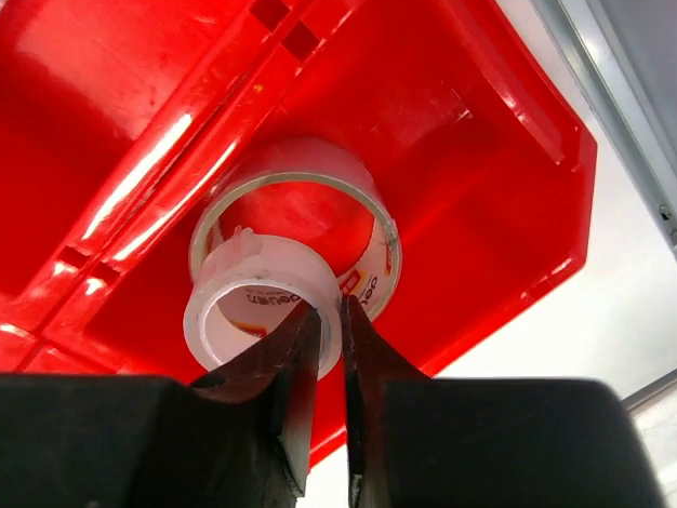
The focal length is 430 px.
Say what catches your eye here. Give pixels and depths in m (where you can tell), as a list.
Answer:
- small clear tape ring [235,278]
- beige tape roll [304,166]: 0.154 m

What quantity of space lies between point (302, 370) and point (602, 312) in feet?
0.774

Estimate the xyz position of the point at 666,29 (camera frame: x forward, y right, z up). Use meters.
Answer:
(0.189, 0.150, 0.103)

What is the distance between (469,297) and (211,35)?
14.5 cm

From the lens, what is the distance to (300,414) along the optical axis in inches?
4.03

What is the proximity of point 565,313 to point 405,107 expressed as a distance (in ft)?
0.551

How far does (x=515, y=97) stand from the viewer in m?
0.146

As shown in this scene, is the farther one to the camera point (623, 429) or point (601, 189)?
point (601, 189)

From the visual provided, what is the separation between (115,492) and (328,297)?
106mm

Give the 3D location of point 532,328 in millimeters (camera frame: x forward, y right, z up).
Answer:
(262, 121, -46)

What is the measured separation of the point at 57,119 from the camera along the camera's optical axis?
0.176 meters

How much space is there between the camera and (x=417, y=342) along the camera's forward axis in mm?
169

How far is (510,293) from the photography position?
5.93 inches

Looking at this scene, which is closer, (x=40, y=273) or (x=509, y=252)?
(x=40, y=273)

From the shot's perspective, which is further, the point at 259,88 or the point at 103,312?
the point at 103,312

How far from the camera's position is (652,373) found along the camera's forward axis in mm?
296

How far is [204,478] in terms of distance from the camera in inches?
1.85

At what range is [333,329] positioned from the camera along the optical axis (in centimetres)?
13.9
